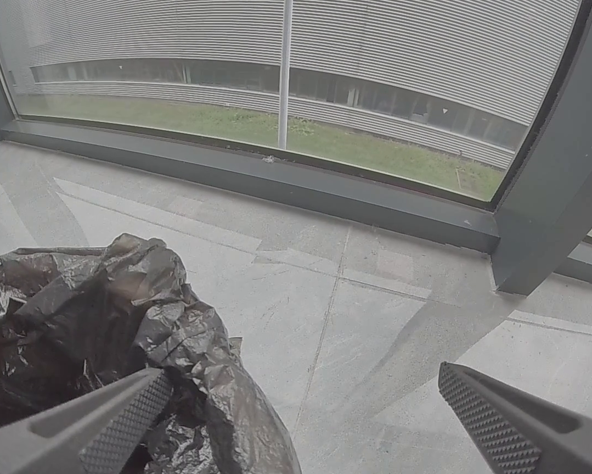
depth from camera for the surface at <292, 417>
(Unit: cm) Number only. 27.8
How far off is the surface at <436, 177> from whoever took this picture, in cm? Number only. 46.0
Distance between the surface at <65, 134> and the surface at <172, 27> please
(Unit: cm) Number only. 42.9
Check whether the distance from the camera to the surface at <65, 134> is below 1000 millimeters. yes
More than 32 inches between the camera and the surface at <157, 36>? no
